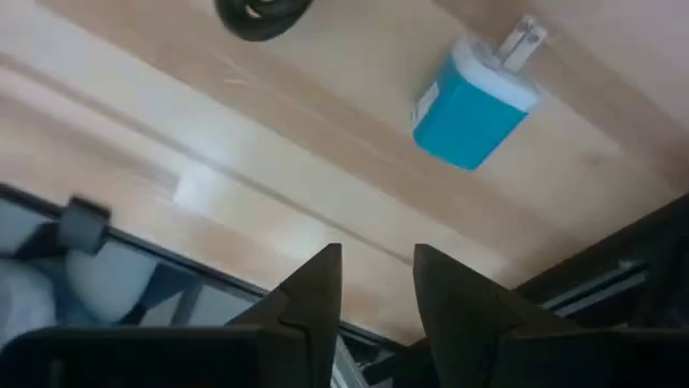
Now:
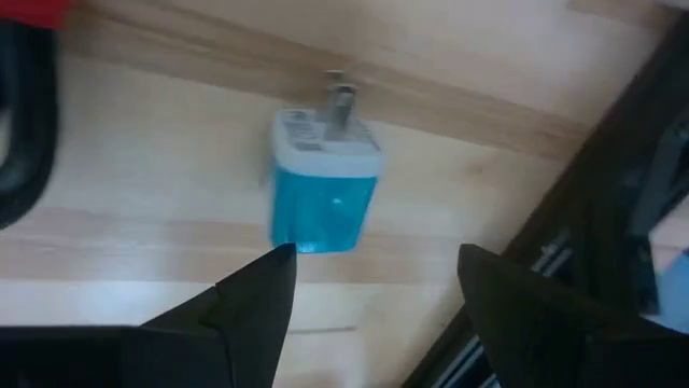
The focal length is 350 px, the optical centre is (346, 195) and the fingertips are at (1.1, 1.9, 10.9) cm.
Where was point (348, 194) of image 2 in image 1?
[497, 118]
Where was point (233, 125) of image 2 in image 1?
[416, 39]
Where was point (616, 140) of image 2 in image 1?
out of view
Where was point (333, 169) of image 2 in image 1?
[499, 90]
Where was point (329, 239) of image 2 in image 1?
[458, 153]
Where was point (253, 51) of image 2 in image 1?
out of view
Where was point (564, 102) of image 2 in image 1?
out of view
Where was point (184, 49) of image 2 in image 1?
out of view
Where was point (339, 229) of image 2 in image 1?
[472, 147]
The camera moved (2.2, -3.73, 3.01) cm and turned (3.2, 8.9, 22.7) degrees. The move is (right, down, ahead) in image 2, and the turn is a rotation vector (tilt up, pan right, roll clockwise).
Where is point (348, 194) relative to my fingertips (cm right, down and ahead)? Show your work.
Match in image 1: (497, 118)
Lens distortion: small
With the camera's turn undone = (497, 118) rotated by (-3.2, -8.9, -22.7) degrees = (401, 102)
Parallax in y = 102 − 194 = -92 px
Pixels from centre = 102 − 195 = -93 px
Depth = (focal length × move down − pixels from centre × move ahead) / parallax = (350 × (-3.73) − (-93) × 3.01) / (-92) = (-1305.5 − (-279.93)) / (-92) = -1025.57 / (-92) = 11.1 cm
Right of the camera = (x − centre x) × depth / focal length = (348 − 346) × 11.1 / 350 = 0.1 cm
Down from the camera = (y − centre y) × depth / focal length = (194 − 195) × 11.1 / 350 = 0.0 cm
Offset = (right, down, depth) − fingertips = (0.1, 0.0, 11.1) − (1.1, 1.9, 10.9) = (-1.0, -1.9, 0.2) cm
Between the fingers? maybe
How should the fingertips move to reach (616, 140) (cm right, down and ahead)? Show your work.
Match in image 1: out of view, so can't triangulate
Depth ≈ 16.7 cm
Right of the camera ≈ 13.1 cm
Down from the camera ≈ -2.7 cm
Offset = (right, down, depth) − fingertips = (13.1, -2.7, 16.7) − (1.1, 1.9, 10.9) = (12.0, -4.6, 5.8) cm
Between the fingers? no
